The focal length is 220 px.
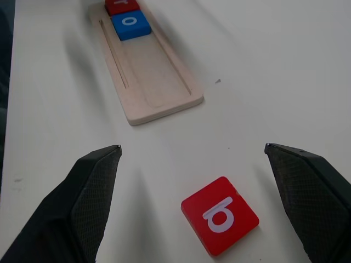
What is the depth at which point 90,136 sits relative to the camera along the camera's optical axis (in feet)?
0.515

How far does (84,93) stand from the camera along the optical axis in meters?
0.178

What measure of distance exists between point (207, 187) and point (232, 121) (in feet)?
0.196

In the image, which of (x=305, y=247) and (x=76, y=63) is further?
(x=76, y=63)

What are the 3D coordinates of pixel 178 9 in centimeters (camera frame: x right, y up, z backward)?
(0.6, 13.8, -24.2)

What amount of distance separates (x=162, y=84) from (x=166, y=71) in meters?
0.016

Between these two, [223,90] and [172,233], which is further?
[223,90]

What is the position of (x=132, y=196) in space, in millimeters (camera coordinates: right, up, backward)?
(-25, -41, -134)

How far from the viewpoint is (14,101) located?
0.586 ft

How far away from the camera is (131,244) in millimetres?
120

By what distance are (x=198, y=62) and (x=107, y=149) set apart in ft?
0.442

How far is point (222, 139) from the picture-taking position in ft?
0.504

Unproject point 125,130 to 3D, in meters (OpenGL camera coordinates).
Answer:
(-0.035, 0.001, -0.160)

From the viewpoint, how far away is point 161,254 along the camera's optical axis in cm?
11.7

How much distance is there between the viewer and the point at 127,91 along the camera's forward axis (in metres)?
0.176

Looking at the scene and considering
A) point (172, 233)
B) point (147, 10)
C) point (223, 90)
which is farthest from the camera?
point (147, 10)

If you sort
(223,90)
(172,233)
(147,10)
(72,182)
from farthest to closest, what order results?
1. (147,10)
2. (223,90)
3. (172,233)
4. (72,182)

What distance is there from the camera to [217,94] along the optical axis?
0.175 metres

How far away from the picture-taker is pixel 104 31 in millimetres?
220

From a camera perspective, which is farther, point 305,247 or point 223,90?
point 223,90

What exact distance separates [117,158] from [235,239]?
7.2 centimetres

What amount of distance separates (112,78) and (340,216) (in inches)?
6.78
